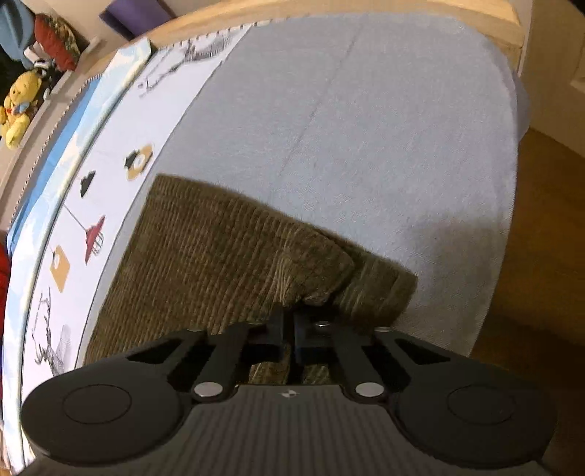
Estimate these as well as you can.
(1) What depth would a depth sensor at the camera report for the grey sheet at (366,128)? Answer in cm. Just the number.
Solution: 20.7
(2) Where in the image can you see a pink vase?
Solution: pink vase not visible
